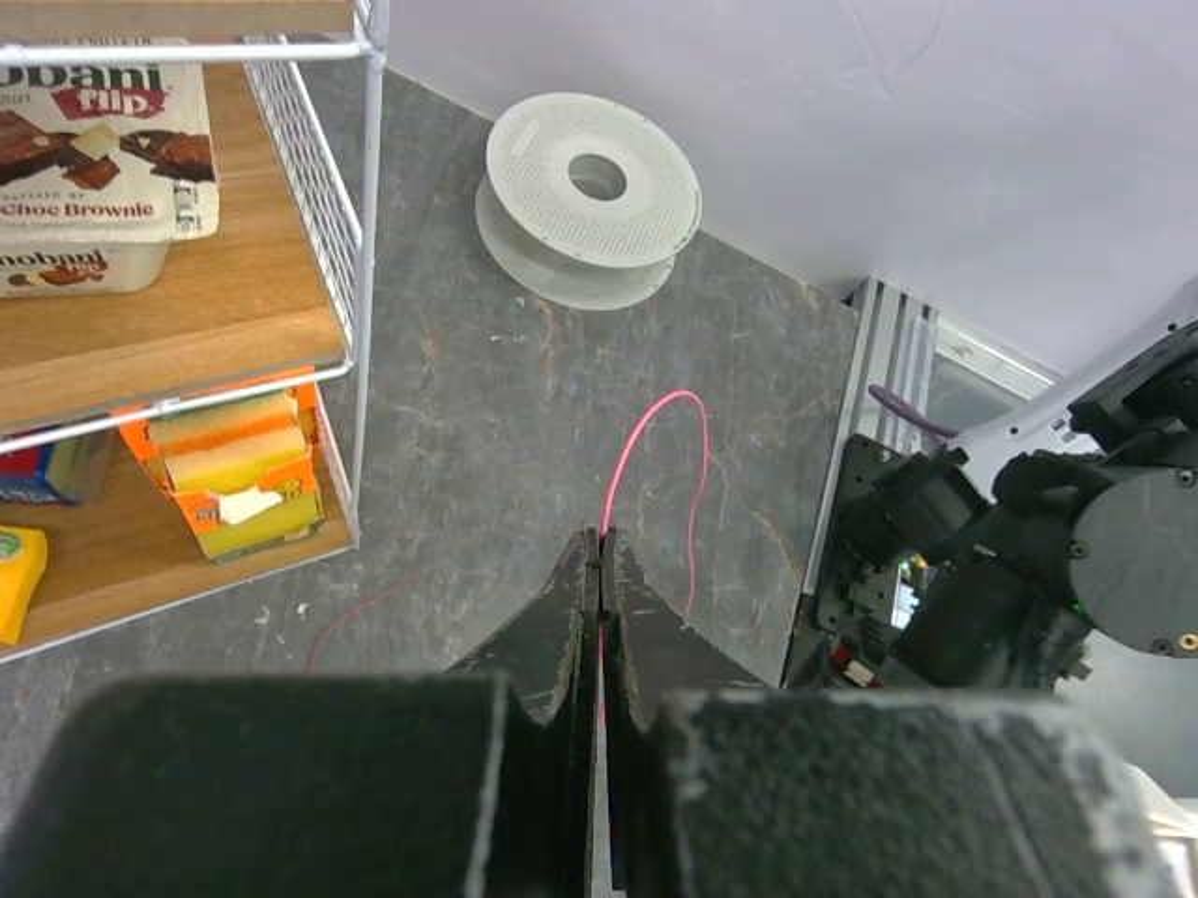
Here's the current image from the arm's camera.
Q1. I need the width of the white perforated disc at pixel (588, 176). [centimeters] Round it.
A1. The white perforated disc at pixel (588, 176): about 20 cm.

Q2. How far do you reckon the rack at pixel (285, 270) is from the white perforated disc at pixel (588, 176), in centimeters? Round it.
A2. approx 40 cm

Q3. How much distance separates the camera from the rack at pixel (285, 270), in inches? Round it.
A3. Its depth is about 12 in.

